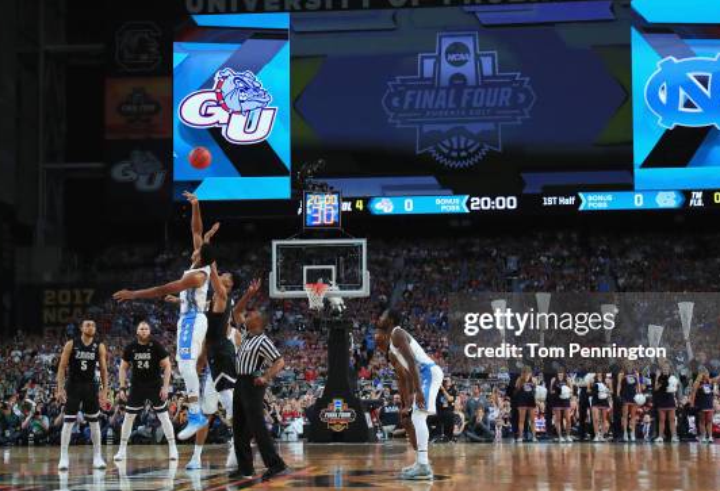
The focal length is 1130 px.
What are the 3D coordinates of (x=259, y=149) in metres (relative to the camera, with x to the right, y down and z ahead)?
(-2.92, -2.79, 32.89)

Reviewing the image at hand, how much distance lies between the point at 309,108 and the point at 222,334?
19920 millimetres

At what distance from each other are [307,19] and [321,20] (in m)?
0.40

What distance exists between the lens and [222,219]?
3348 cm

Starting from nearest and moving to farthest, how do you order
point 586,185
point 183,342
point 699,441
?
point 183,342 < point 699,441 < point 586,185

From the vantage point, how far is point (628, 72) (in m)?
32.4

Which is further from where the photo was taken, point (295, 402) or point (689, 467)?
point (295, 402)

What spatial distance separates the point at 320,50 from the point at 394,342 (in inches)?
865

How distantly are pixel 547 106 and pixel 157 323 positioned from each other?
514 inches

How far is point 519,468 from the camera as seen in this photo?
1463 centimetres

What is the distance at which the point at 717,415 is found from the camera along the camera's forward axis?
23.3m

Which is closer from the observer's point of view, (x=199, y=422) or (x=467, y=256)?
(x=199, y=422)

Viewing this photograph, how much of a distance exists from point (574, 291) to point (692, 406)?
36.6 ft

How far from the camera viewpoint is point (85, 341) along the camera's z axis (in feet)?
52.8

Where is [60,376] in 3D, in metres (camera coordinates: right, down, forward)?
(-4.18, 1.83, 15.85)

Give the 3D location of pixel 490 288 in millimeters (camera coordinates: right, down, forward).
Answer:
(3965, 1315, 34371)

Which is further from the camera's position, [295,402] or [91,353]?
[295,402]

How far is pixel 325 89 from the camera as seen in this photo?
33391mm

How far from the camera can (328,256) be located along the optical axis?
2422cm

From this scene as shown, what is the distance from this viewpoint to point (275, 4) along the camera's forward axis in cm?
3399

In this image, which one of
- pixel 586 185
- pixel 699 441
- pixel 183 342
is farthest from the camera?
pixel 586 185

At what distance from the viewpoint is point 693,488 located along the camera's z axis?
11625mm

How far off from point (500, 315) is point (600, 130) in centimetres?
955
